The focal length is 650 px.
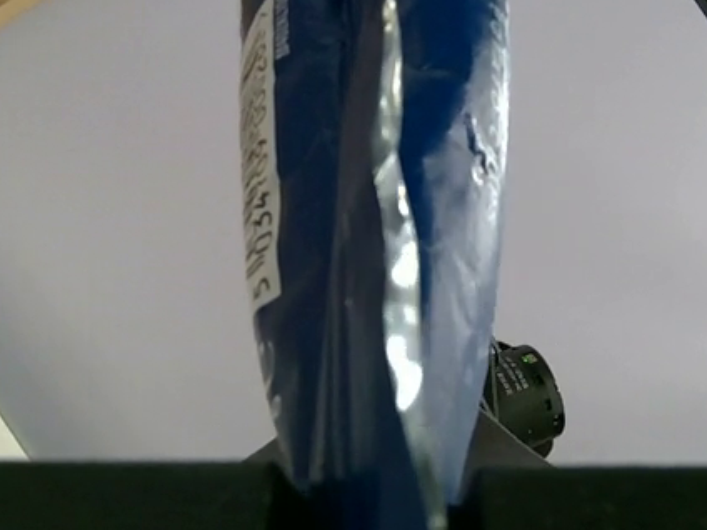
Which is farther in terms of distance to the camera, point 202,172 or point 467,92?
point 202,172

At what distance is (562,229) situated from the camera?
787 mm

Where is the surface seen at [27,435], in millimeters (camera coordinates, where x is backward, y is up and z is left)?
(-808, -205, 389)

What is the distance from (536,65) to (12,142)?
64.9 centimetres

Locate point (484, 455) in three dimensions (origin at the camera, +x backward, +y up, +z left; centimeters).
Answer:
(-8.2, -2.5, -1.7)

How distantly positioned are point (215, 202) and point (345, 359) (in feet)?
2.505

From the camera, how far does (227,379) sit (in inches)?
31.46

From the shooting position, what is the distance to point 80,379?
2.653 feet

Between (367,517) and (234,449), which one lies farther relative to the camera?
(234,449)

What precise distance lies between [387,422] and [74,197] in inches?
32.81

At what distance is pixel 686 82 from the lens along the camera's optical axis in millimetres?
786

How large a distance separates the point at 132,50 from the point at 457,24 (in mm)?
826

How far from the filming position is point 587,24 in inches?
31.31

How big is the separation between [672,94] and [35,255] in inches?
31.95

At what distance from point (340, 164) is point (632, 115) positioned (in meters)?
0.814

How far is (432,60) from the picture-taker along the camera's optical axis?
0.256 feet

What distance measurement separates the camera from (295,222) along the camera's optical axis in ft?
0.253

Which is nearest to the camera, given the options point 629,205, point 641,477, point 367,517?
point 641,477

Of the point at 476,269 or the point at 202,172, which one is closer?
the point at 476,269

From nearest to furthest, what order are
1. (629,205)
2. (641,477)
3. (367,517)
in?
(641,477) → (367,517) → (629,205)

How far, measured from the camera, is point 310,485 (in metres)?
0.068

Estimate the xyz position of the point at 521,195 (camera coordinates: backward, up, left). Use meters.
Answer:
(-0.791, 0.086, -0.208)

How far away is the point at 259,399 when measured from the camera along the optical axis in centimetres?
79.6
